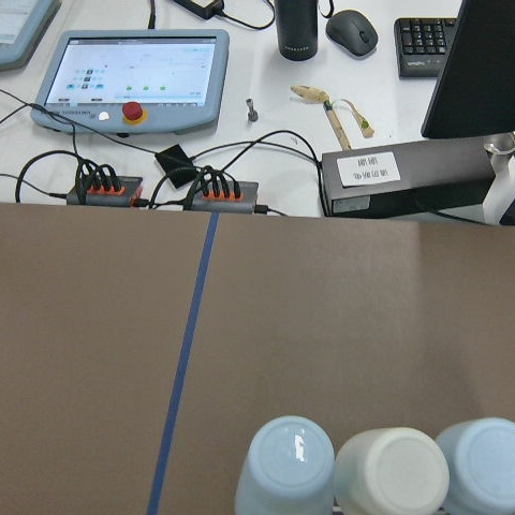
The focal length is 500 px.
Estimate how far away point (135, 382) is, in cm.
50.7
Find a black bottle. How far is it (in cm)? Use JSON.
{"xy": [295, 15], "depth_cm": 71.6}
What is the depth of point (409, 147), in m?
0.61
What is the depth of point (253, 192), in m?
0.59
